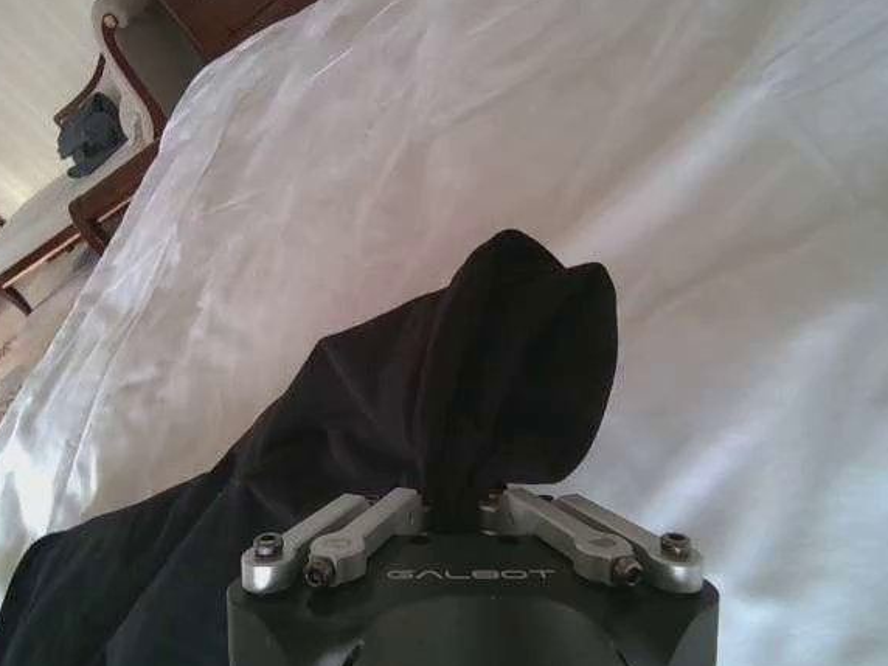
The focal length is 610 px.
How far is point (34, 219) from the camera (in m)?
3.277
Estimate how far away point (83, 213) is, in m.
1.720
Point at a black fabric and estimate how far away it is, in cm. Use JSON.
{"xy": [90, 137], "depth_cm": 303.6}
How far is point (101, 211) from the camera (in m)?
1.706
